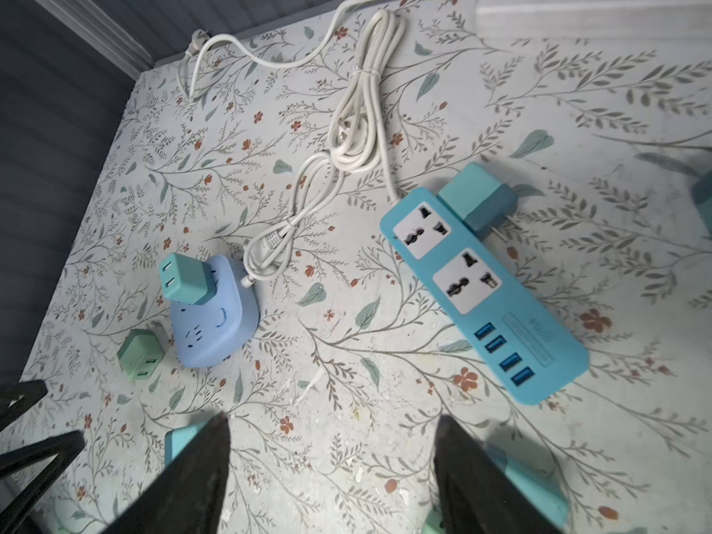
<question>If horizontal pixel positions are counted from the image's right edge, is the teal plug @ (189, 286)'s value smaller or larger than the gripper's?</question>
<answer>Larger.</answer>
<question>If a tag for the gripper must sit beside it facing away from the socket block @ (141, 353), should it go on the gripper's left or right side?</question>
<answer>Right.</answer>
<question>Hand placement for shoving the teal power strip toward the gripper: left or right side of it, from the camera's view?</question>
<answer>Right.</answer>
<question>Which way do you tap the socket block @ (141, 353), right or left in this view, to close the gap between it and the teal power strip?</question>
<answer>Right.</answer>
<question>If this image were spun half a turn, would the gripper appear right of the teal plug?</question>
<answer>No.</answer>
